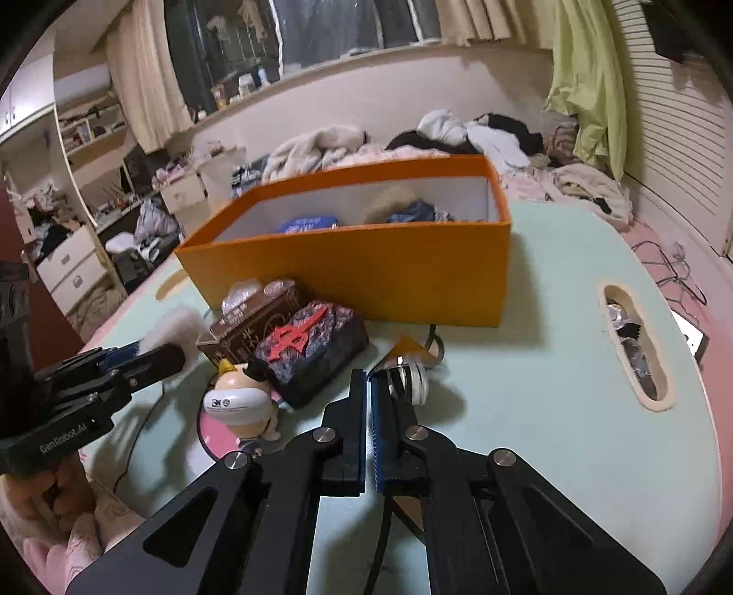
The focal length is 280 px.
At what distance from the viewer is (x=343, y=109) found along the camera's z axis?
3.672 feet

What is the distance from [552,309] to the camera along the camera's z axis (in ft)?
0.516

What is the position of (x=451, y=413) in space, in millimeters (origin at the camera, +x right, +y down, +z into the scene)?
(43, 52, 127)

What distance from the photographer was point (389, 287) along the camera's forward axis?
0.506 ft

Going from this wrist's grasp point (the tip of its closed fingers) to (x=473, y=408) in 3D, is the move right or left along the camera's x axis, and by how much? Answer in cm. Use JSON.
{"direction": "right", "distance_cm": 5.2}

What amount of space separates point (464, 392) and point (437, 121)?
1.075 metres

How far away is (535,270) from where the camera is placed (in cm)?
18.8

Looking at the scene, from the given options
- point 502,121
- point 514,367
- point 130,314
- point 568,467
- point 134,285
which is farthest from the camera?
point 134,285

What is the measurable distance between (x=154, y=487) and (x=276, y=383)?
12.0 cm

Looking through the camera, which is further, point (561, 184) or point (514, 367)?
point (561, 184)

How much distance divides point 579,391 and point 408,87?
4.457ft

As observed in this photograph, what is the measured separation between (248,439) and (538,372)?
15.4 centimetres

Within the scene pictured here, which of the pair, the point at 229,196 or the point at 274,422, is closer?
the point at 274,422

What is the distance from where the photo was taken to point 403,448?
0.075m

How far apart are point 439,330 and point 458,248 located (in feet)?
0.194

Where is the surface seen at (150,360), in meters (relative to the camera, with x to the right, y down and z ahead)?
(-0.118, 0.030, 0.121)

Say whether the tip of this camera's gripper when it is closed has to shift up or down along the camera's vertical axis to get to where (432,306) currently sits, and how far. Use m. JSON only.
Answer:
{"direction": "up", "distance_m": 0.036}

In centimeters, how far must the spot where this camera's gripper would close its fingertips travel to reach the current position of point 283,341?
4.7

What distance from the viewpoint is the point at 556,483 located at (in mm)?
84

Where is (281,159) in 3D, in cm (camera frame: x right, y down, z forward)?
(-37.3, -66.9, 112.7)

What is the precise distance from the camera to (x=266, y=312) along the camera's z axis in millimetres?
150

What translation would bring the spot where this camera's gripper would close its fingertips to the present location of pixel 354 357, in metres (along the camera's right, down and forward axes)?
(-0.007, -0.007, 0.030)

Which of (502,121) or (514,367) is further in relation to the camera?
(502,121)

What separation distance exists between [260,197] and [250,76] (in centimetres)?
153.9

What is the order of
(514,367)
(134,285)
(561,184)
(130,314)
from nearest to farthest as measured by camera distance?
(514,367), (130,314), (561,184), (134,285)

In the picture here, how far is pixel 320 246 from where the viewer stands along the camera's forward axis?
0.147 meters

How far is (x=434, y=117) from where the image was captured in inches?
34.43
